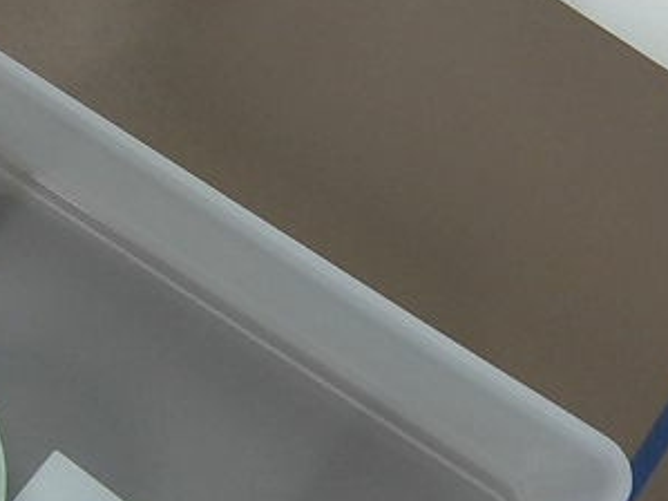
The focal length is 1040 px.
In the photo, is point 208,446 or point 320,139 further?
point 320,139

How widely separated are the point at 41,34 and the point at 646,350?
0.307 metres

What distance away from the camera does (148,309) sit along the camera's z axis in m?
0.441

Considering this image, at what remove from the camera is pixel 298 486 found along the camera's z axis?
423 millimetres

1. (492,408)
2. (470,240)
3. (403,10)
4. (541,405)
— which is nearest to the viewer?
(541,405)

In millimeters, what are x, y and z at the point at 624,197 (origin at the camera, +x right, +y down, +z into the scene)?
(132, -24, 473)

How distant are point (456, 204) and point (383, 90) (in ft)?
0.212

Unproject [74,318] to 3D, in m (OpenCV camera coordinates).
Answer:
(-0.109, 0.029, 0.438)

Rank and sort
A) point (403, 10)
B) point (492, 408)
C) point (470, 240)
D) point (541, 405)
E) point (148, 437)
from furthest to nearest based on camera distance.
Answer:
1. point (403, 10)
2. point (470, 240)
3. point (148, 437)
4. point (492, 408)
5. point (541, 405)

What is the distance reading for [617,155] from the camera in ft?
1.575

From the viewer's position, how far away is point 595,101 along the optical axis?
1.600 ft

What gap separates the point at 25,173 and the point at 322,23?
15.4cm

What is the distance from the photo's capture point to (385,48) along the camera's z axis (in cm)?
48.9

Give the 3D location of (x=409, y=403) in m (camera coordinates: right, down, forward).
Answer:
(0.031, 0.062, 0.420)

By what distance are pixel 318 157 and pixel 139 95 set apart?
0.284ft

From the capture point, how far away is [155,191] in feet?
1.237

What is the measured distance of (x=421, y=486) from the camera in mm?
426

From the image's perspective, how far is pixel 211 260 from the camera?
0.412 meters

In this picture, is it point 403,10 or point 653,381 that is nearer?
point 653,381

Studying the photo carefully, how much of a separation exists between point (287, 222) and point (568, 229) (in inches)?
4.97

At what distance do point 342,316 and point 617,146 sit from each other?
0.600 feet

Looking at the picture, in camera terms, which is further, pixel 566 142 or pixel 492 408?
pixel 566 142

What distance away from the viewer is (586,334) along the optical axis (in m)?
0.452
